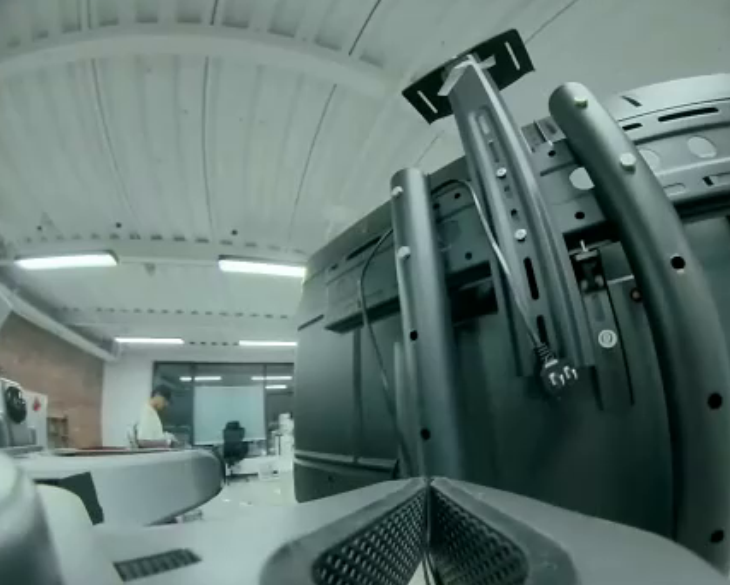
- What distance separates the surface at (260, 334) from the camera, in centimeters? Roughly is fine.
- ~430 cm.
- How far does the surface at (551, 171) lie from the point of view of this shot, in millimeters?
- ~227 mm.
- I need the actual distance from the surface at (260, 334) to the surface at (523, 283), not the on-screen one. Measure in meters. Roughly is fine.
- ~4.56 m.
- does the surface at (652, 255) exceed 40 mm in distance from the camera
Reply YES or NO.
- YES.
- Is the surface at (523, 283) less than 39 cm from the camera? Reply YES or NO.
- YES.
